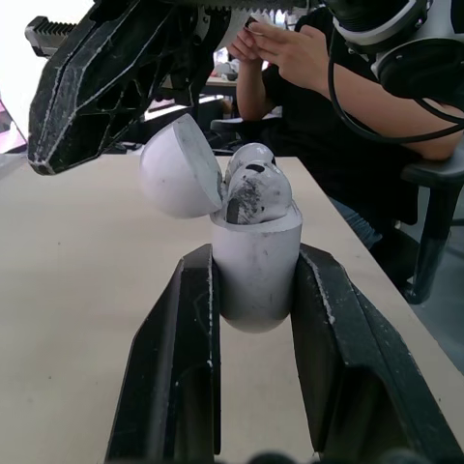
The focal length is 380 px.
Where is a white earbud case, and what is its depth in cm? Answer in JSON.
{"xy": [254, 271], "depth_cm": 7.8}
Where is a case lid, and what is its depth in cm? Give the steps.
Location: (182, 166)
Edges: (157, 133), (202, 215)
Apparent size = √((202 − 157)² + (215 − 133)²) = 94 px
Physical size ≈ 1.9 cm
Distance = focal length × physical size / apparent size = 380 × 1.9 / 94 = 7.7 cm
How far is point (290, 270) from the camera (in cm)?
8.2
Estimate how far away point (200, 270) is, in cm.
7.9
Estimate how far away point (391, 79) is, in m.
0.262
